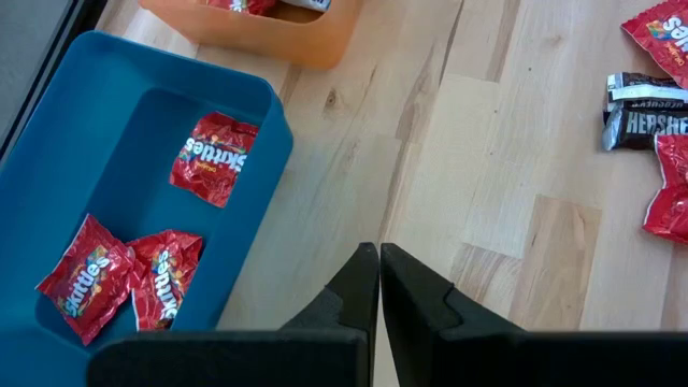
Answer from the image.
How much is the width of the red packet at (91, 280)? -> Around 7.8 centimetres
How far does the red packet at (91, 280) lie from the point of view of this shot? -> Around 28.3 centimetres
